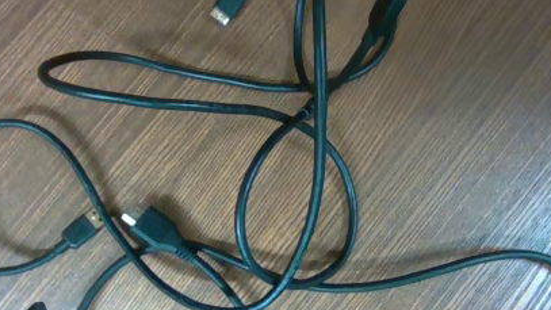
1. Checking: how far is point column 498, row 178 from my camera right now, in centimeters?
~28.7 cm.
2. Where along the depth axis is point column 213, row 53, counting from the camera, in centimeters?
~31.0 cm.
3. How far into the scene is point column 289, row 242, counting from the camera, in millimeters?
~284 mm.
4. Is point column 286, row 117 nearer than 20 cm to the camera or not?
No.
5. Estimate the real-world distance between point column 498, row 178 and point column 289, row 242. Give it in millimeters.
~143 mm.
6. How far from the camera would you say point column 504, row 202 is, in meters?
~0.285 m.
